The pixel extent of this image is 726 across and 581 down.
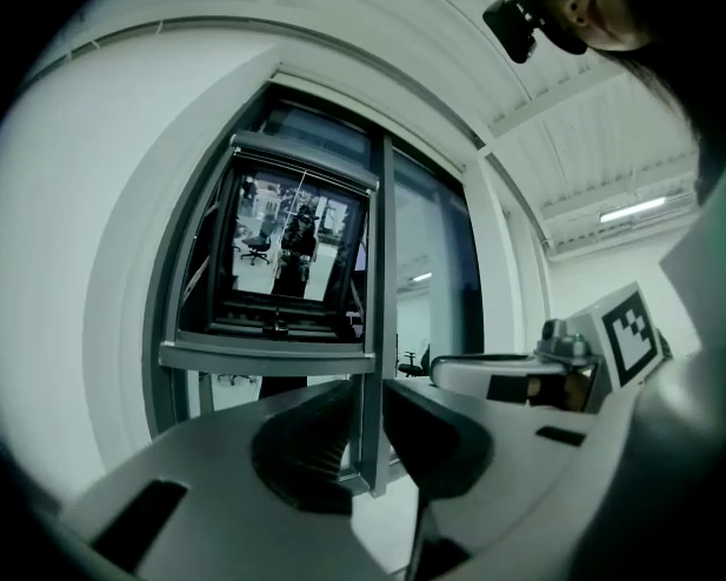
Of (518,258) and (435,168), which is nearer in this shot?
(435,168)

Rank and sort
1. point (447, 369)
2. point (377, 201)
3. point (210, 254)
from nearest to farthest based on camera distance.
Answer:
point (447, 369), point (210, 254), point (377, 201)

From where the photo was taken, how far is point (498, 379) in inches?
3.79

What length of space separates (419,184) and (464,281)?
89.5cm

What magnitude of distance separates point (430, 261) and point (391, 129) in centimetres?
92.0

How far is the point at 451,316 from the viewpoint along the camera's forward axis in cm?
122.7

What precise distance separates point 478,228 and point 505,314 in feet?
2.127

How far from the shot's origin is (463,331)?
126.8cm

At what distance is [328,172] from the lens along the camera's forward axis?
0.700 m

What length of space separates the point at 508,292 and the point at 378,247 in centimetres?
88.1

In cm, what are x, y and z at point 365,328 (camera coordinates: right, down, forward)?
(0.9, 14.6, 66.7)

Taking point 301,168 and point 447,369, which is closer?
point 447,369

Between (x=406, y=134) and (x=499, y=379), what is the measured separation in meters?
1.420

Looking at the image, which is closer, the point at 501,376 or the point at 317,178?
the point at 501,376

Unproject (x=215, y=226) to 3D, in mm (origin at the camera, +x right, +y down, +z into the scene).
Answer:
(-619, -270, 602)

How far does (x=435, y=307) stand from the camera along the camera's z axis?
1165 mm

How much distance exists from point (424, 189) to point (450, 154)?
15.01 inches

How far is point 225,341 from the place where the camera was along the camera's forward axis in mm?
438

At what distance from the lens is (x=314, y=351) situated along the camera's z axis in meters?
0.563

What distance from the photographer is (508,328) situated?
2.907 feet

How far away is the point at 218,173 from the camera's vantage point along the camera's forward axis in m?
0.478

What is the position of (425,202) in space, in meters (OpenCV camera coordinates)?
(0.498, -0.706, 1.295)

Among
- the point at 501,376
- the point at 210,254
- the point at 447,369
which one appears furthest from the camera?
the point at 210,254
